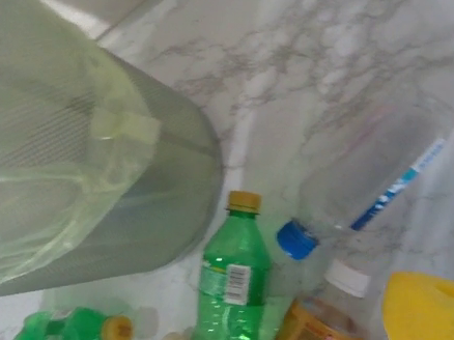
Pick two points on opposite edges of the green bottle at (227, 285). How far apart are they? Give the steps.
Real size ≈ 5.6 cm
Edges: (199, 282), (265, 289)
Size in pixels = √((265 − 199)² + (289 − 282)²) = 66 px
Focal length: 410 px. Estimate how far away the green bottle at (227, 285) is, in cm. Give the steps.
Distance = focal length × real size ÷ size in pixels = 410 × 5.6 ÷ 66 = 34.8 cm
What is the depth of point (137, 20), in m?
0.569
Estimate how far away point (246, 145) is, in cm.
42.3
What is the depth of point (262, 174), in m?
0.404
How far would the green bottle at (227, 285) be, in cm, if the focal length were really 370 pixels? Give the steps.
Distance = focal length × real size ÷ size in pixels = 370 × 5.6 ÷ 66 = 31.4 cm
